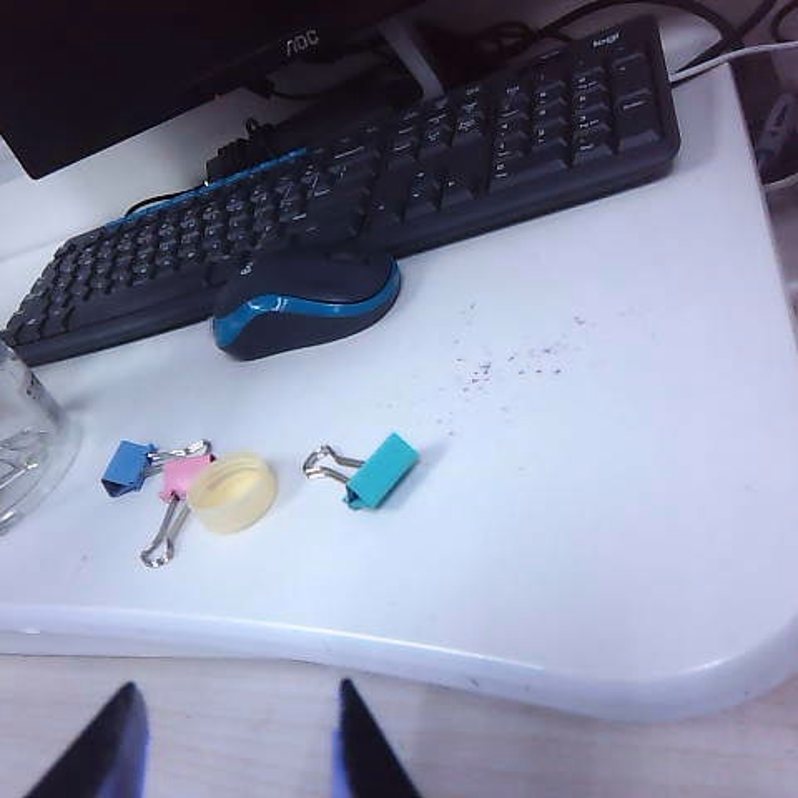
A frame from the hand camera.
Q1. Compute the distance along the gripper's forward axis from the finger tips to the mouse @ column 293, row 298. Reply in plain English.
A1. Moving straight along its axis, the tool tip reaches the level of the mouse @ column 293, row 298 after 25.6 centimeters.

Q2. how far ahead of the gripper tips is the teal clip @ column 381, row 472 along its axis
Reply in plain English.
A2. To be level with the teal clip @ column 381, row 472, the gripper must still advance 13.8 centimeters.

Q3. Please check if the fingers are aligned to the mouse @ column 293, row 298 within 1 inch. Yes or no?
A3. No

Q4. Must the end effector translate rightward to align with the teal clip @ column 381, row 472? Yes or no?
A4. Yes

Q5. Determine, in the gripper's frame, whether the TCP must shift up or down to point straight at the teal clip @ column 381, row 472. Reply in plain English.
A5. In the gripper frame, the vertical direction toward the teal clip @ column 381, row 472 is down.

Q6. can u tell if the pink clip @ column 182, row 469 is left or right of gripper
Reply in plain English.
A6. The pink clip @ column 182, row 469 is positioned to the gripper's left.

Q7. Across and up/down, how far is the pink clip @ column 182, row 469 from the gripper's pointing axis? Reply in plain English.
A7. The alignment correction needed for the pink clip @ column 182, row 469 in gripper coordinates is 5.0 centimeters to the left and 10.6 centimeters down.

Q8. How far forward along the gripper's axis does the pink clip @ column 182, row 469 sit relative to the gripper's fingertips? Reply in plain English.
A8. The pink clip @ column 182, row 469 lies ahead of the gripper tips, along the gripper axis, by 18.5 centimeters.

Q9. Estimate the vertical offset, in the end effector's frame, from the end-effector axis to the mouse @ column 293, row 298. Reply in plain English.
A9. The gripper's vertical error to the mouse @ column 293, row 298, expressed in its own frame, is 6.1 centimeters down.

